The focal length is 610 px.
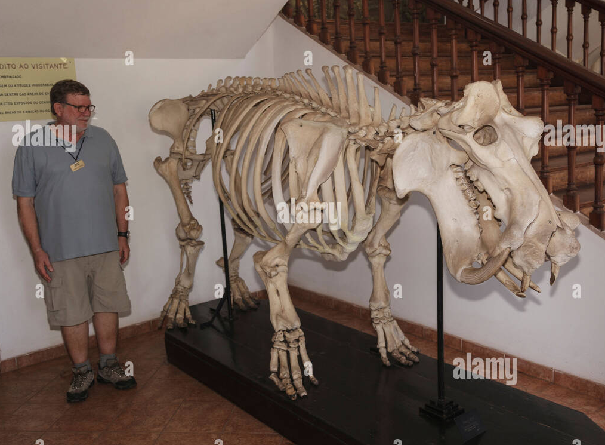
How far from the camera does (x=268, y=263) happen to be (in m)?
3.70

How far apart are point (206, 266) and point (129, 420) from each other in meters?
2.31

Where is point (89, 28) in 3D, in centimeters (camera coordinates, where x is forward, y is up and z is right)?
(491, 154, -170)

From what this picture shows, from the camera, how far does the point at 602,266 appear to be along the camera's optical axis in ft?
13.2

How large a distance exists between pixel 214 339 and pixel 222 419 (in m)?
0.75

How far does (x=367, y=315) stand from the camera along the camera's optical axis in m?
6.02

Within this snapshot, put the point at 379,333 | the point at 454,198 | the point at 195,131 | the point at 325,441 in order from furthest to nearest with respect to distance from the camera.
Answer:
1. the point at 195,131
2. the point at 379,333
3. the point at 325,441
4. the point at 454,198

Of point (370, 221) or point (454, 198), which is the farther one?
point (370, 221)

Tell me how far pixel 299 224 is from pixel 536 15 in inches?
192

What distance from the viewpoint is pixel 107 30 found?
5016 mm

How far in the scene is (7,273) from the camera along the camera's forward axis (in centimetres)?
506

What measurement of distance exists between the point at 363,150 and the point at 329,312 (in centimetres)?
191

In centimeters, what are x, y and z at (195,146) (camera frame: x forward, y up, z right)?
(538, 67, -95)

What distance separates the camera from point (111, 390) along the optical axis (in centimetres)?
466

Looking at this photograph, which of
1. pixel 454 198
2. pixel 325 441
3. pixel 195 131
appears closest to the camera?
pixel 454 198

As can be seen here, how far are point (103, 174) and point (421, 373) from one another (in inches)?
106

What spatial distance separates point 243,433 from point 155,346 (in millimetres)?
1878

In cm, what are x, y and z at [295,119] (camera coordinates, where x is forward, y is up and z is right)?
(355, 60, -4)

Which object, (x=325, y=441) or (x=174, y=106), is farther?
(x=174, y=106)

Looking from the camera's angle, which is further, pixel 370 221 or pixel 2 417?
pixel 2 417

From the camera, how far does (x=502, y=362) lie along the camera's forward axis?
15.6 ft

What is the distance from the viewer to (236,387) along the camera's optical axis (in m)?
4.17

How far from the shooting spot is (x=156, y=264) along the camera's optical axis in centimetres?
593
